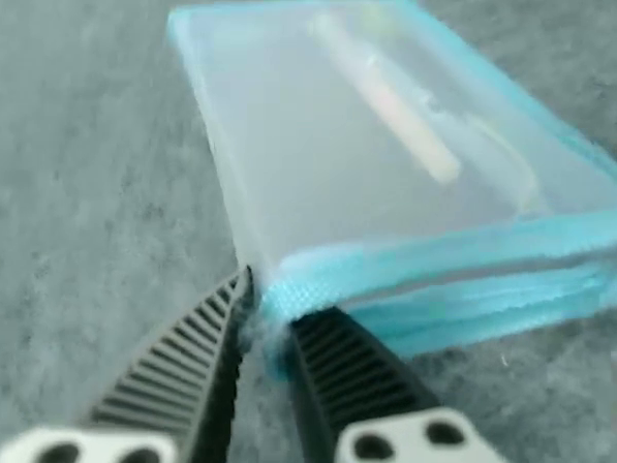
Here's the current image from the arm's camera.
- the point at (440, 374) distance from viewpoint: 0.176 metres.
- lens-to-point at (426, 4) distance: 0.316 metres.
- farther from lens, the point at (24, 141) or the point at (533, 88): The point at (24, 141).
- depth gap the point at (79, 83) vs the point at (70, 214): 0.075 metres.
